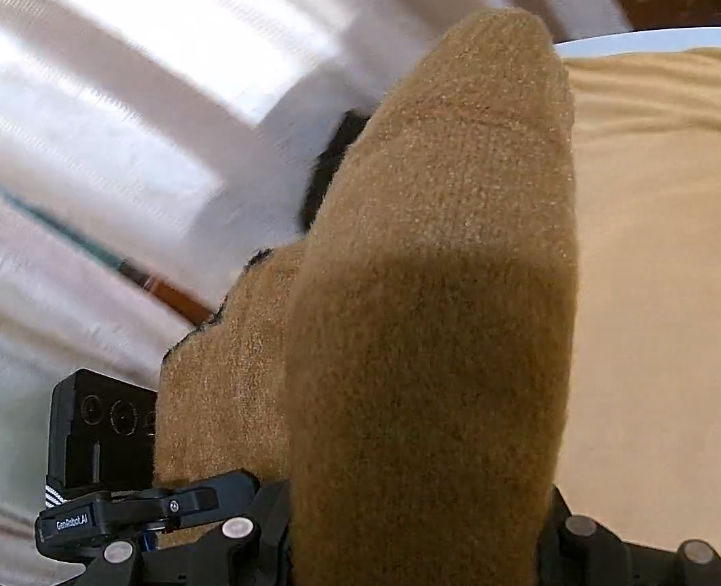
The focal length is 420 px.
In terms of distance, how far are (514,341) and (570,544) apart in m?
0.043

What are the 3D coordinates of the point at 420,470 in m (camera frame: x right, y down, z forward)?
(0.009, 0.029, 0.063)

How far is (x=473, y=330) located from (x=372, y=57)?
1.949 ft

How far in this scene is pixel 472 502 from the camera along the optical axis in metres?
0.061

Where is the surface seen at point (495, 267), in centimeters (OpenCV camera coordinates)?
(2.3, -0.5, 6.8)

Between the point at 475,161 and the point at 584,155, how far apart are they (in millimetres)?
347

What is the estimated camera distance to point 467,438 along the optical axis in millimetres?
63

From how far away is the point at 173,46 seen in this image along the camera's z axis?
42.5 centimetres

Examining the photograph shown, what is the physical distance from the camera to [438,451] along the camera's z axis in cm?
6.3

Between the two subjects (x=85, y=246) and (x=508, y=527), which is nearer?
(x=508, y=527)

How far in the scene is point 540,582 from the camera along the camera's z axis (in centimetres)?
5.9

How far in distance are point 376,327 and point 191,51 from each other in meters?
0.536

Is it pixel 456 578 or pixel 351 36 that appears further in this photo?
pixel 351 36

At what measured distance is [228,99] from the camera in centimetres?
48.9

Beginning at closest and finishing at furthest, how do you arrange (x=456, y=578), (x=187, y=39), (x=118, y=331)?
1. (x=456, y=578)
2. (x=187, y=39)
3. (x=118, y=331)

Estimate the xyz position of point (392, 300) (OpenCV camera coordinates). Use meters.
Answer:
(0.005, 0.001, 0.070)

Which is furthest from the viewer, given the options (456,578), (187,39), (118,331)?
(118,331)

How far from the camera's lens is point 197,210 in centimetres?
54.9

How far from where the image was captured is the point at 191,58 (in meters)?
0.442

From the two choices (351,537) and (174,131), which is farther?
(174,131)

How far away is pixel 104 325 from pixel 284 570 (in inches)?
26.03

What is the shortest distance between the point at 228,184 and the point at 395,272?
540 mm

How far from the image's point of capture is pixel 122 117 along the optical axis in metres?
0.436
